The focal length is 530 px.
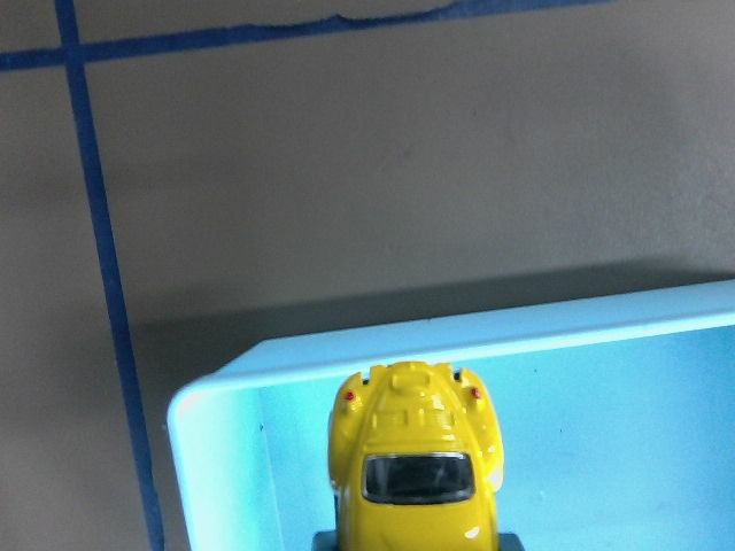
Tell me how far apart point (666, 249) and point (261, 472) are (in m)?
0.254

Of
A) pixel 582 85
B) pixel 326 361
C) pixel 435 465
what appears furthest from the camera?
pixel 582 85

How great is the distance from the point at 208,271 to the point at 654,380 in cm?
25.7

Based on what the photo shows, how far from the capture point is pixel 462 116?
0.286 meters

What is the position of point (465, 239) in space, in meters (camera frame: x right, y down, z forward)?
(0.053, -0.019, 0.293)

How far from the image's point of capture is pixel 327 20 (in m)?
0.280

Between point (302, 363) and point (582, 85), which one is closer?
point (302, 363)

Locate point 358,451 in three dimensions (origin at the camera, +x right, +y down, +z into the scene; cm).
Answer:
(-0.3, 4.5, 13.4)

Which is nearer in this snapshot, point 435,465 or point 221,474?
point 435,465

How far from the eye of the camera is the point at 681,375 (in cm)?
30.0

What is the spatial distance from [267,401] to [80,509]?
0.127m

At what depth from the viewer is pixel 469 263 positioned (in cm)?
29.4

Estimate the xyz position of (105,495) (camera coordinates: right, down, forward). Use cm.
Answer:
(-15.2, 12.8, 30.5)

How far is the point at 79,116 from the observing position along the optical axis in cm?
28.3

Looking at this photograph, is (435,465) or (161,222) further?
(161,222)

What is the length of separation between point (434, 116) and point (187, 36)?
137 millimetres

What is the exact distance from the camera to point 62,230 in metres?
0.289

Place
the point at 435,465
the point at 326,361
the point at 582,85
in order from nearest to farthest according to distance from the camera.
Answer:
the point at 435,465
the point at 326,361
the point at 582,85

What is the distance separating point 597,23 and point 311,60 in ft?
0.505

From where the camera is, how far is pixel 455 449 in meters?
0.129

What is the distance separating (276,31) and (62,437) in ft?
0.838

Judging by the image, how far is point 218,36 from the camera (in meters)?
0.280

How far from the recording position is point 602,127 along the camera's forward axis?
0.288 metres
